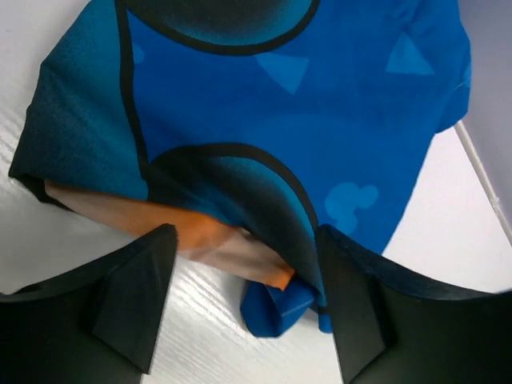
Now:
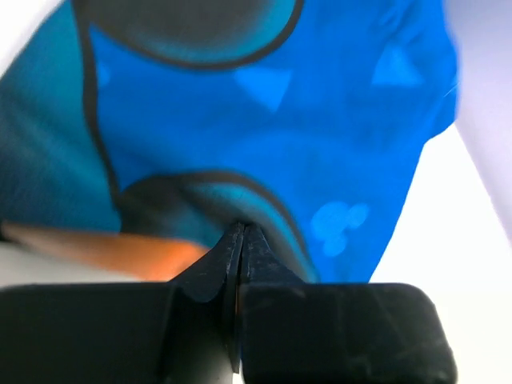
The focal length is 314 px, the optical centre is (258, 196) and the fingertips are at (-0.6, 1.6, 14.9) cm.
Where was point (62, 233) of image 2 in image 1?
[97, 195]
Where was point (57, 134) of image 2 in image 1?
[95, 105]
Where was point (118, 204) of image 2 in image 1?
[146, 172]
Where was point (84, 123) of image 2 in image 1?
[120, 97]
